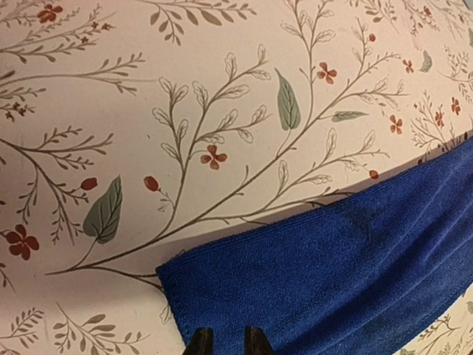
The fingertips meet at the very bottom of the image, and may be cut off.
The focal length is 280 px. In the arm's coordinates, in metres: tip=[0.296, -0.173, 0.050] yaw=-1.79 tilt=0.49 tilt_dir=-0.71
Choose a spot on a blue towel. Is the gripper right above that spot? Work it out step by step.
Blue towel: at (342, 282)
Spot straight below the gripper: (208, 296)
Offset right in the picture ≈ 0.080 m
Offset up in the picture ≈ -0.002 m
Picture right, in the arm's axes = (cos(yaw), sin(yaw)) = (cos(-1.79), sin(-1.79)) = (-0.217, -0.976)
Picture up, in the arm's axes = (-sin(yaw), cos(yaw)) = (0.976, -0.217)
Move = offset right × picture right + offset up × picture up = 0.080 × (-0.217, -0.976) + (-0.002) × (0.976, -0.217) = (-0.019, -0.078) m
New position = tip + move = (0.296, -0.173) + (-0.019, -0.078) = (0.277, -0.251) m
Length of the move = √((-0.019)² + (-0.078)²) = 0.080 m
Lined up (within 0.02 m)? 0.080 ≥ 0.02, so no
